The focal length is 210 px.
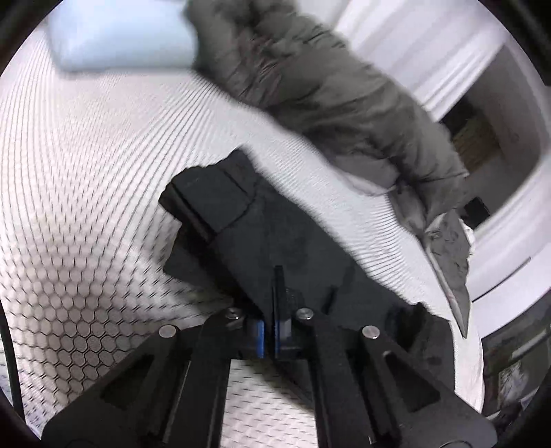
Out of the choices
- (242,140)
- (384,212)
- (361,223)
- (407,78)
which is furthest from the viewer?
(407,78)

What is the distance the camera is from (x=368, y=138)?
0.451m

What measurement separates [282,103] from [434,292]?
64.8 centimetres

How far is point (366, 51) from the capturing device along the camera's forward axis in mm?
1158

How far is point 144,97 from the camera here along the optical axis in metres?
0.234

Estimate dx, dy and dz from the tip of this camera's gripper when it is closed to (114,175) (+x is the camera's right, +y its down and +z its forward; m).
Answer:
(-0.138, -0.075, 0.018)

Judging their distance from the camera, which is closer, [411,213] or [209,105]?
[209,105]

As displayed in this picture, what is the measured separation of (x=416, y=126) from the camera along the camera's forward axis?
0.524 metres

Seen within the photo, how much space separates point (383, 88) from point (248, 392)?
1.967 ft

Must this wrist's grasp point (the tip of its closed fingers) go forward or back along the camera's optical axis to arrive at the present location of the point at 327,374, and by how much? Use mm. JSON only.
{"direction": "back", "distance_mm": 82}

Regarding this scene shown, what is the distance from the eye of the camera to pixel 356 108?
1.268 feet

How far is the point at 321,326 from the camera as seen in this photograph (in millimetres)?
72

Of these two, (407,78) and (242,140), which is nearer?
(242,140)

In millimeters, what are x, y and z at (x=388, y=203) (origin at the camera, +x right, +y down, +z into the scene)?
(384, -54, 603)

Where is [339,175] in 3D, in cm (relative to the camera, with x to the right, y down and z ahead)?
(16.4, -10.5, 47.1)

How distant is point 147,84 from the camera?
25.7 cm

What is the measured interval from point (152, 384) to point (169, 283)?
9.8 cm

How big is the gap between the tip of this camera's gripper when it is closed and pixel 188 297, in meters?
0.060

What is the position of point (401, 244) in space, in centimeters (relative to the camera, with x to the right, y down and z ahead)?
(35.0, 6.4, 47.7)

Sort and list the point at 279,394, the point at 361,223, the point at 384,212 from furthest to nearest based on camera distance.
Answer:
the point at 384,212 → the point at 361,223 → the point at 279,394

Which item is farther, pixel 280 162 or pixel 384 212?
pixel 384 212

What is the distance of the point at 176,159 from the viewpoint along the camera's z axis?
205 millimetres

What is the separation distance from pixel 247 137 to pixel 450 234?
3.044 feet

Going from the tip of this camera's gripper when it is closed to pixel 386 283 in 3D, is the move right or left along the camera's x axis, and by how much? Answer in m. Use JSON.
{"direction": "right", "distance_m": 0.205}

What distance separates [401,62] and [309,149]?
1.594 m

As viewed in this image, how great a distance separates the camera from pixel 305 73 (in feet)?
1.174

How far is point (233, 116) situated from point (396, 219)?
532 millimetres
